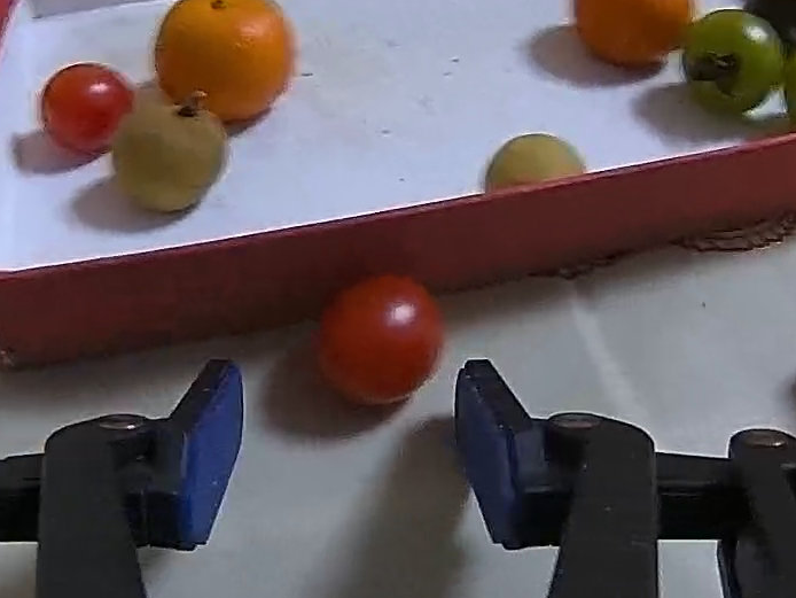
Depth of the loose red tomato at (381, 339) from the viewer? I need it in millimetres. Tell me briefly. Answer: Measured from the camera, the loose red tomato at (381, 339) is 162 millimetres away.
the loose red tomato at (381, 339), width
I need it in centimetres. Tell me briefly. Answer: The true width of the loose red tomato at (381, 339) is 2.5 centimetres.
